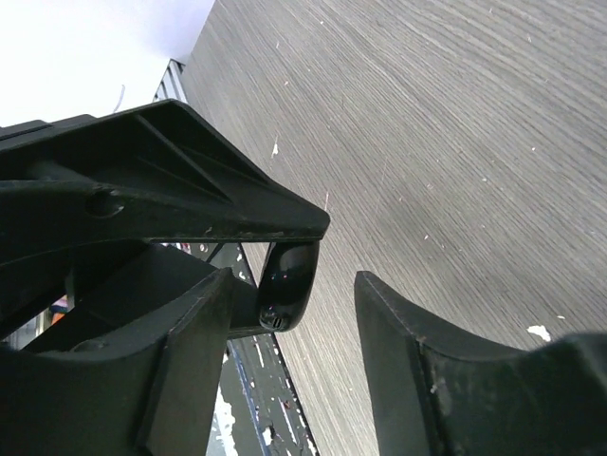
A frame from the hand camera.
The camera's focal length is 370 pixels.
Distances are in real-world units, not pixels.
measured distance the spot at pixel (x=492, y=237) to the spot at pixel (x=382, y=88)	14.3 centimetres.
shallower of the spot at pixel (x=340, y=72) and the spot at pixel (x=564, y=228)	The spot at pixel (x=564, y=228).
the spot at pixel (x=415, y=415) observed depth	7.0 centimetres.
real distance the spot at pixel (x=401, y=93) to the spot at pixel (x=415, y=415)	24.9 centimetres.
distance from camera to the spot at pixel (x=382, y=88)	28.5 centimetres.
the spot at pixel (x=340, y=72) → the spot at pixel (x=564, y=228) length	21.6 centimetres.
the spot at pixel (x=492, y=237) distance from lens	21.2 centimetres.
